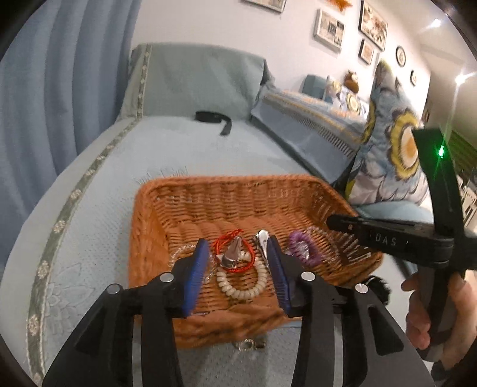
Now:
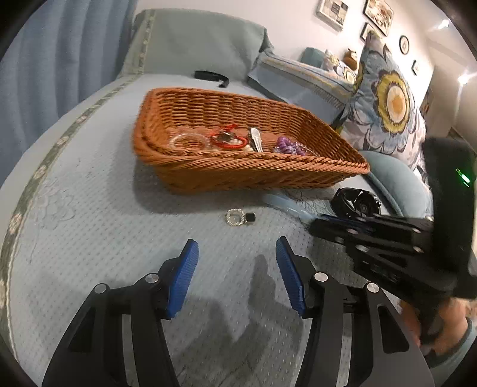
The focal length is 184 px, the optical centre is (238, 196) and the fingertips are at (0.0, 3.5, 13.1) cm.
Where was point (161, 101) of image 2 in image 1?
[155, 200]
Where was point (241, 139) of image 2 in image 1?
[248, 249]
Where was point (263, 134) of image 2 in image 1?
[272, 219]
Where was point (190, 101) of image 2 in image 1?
[188, 193]
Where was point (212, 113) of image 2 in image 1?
[215, 205]
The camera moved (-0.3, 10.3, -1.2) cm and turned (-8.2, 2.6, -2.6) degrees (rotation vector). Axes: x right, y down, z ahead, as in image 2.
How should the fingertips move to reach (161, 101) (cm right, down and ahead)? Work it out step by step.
In image 1: (155, 200)
Lens distortion: too large to triangulate
Estimated depth ≈ 21.5 cm
Right of the camera ≈ -10.8 cm
Down from the camera ≈ -13.3 cm
From the fingertips = (right, down, depth) - fingertips = (-10.8, -13.3, 21.5) - (0.0, 3.5, 13.1) = (-10.8, -16.8, 8.4) cm
Between the fingers? no
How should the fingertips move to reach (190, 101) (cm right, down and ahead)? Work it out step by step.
In image 1: (188, 193)
Lens distortion: too large to triangulate
Estimated depth ≈ 24.2 cm
Right of the camera ≈ -7.2 cm
Down from the camera ≈ -14.4 cm
From the fingertips = (right, down, depth) - fingertips = (-7.2, -14.4, 24.2) - (0.0, 3.5, 13.1) = (-7.2, -17.9, 11.1) cm
Between the fingers? no
